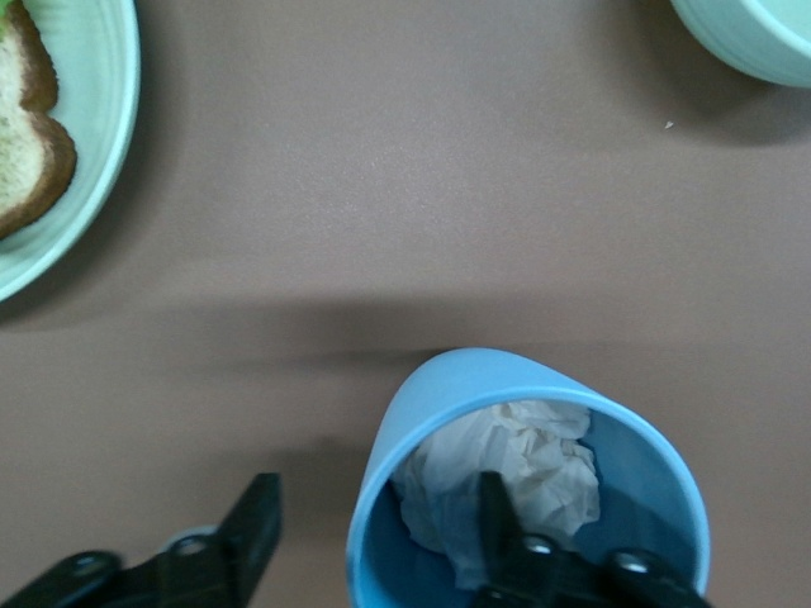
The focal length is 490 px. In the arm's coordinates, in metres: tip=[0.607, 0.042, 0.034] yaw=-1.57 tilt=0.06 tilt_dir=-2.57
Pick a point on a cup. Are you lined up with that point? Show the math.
Cup: at (651, 506)
Where the gripper would land: (378, 494)
Gap right in the picture ~ 0.072 m
Gap up in the picture ~ 0.015 m, ignoring height (the point only appears below the landing spot because of the viewpoint)
Picture right, in the arm's axes = (cos(yaw), sin(yaw)) = (cos(-1.57), sin(-1.57)) = (0.001, -1.000)
Picture up, in the arm's axes = (-sin(yaw), cos(yaw)) = (1.000, 0.001)
Move = gap right * picture right + gap up * picture up = 0.072 * (0.001, -1.000) + 0.015 * (1.000, 0.001) = (0.015, -0.072) m
Target = tip + move = (0.607, 0.042) + (0.015, -0.072) = (0.622, -0.030) m
Length of the move = sqrt(0.015**2 + (-0.072)**2) = 0.074 m
Lined up (within 0.02 m)? 0.074 >= 0.02, so no
